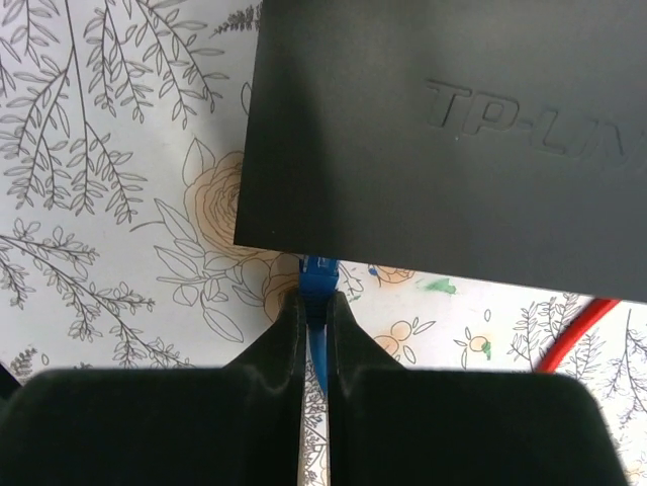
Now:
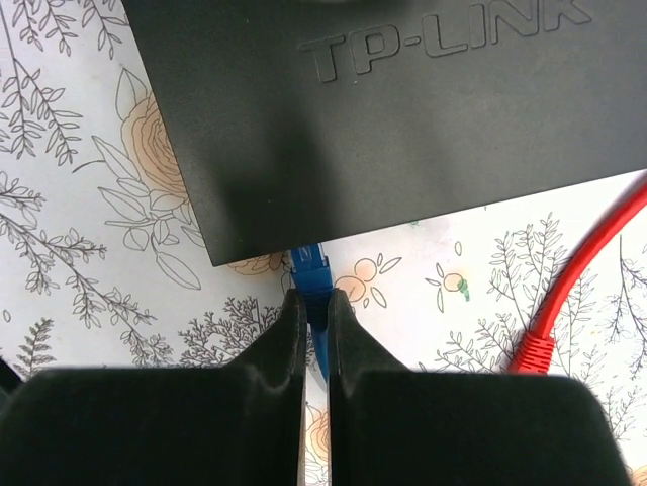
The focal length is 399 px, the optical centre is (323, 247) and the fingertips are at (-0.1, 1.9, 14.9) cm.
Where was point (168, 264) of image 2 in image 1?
[214, 319]
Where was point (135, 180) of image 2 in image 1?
[192, 242]
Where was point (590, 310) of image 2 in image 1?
[594, 371]
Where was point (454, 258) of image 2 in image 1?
[482, 323]
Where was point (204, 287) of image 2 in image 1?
[247, 340]
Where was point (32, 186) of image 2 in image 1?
[87, 242]
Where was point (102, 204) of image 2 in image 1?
[156, 261]
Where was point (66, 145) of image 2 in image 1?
[127, 205]
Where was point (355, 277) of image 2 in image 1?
[390, 337]
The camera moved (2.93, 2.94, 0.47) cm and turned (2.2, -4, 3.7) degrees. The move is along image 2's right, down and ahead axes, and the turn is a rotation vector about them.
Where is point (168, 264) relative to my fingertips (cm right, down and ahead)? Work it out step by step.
In image 1: (214, 319)
Lens distortion: small
Corrected for the turn = (214, 319) rotated by (-2.2, 4, -3.7) degrees = (248, 340)
Shift in x = 248 - 168 = 80 px
Pixels from centre = 248 - 323 = -75 px
Depth = (focal length * move right - pixels from centre * move ahead) / shift = (399 * 2.93 - (-75) * 0.47) / 80 = (1169.07 - (-35.25)) / 80 = 1204.32 / 80 = 15.1 cm
Right of the camera = (x - centre x) * depth / focal length = (168 - 323) * 15.1 / 399 = -5.9 cm
Down from the camera = (y - centre y) * depth / focal length = (264 - 247) * 15.1 / 399 = 0.6 cm
From the fingertips = (right, down, depth) - fingertips = (-5.9, 0.6, 15.1) - (-0.1, 1.9, 14.9) = (-5.8, -1.3, 0.2) cm
Between the fingers? no
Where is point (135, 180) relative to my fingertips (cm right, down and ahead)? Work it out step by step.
In image 1: (192, 242)
Lens distortion: small
Corrected for the turn = (192, 242) rotated by (-2.2, 4, -3.7) degrees = (223, 265)
Shift in x = 223 - 135 = 88 px
Pixels from centre = 223 - 323 = -100 px
Depth = (focal length * move right - pixels from centre * move ahead) / shift = (399 * 2.93 - (-100) * 0.47) / 88 = (1169.07 - (-47)) / 88 = 1216.07 / 88 = 13.8 cm
Right of the camera = (x - centre x) * depth / focal length = (135 - 323) * 13.8 / 399 = -6.5 cm
Down from the camera = (y - centre y) * depth / focal length = (180 - 247) * 13.8 / 399 = -2.3 cm
From the fingertips = (right, down, depth) - fingertips = (-6.5, -2.3, 13.8) - (-0.1, 1.9, 14.9) = (-6.4, -4.2, -1.1) cm
Between the fingers? no
